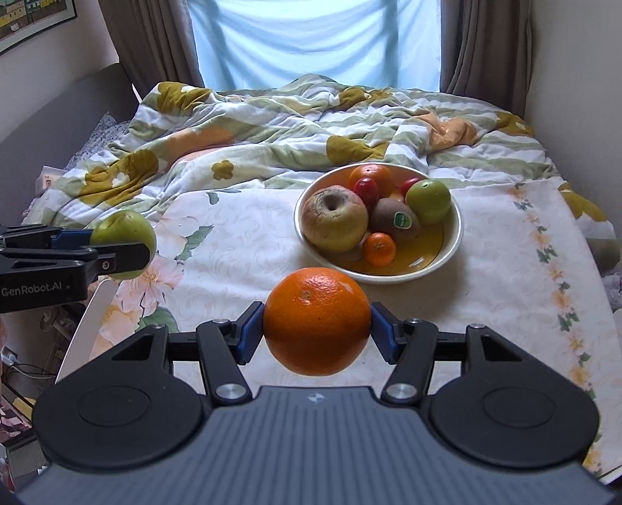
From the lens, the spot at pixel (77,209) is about 0.71 m away.
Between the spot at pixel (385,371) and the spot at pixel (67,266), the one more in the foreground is the spot at pixel (67,266).
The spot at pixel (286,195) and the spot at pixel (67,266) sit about 0.34 m from each other.
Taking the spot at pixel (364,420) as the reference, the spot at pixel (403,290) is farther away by 0.24 m.
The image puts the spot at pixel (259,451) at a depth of 0.04 m.
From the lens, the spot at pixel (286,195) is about 0.42 m away.
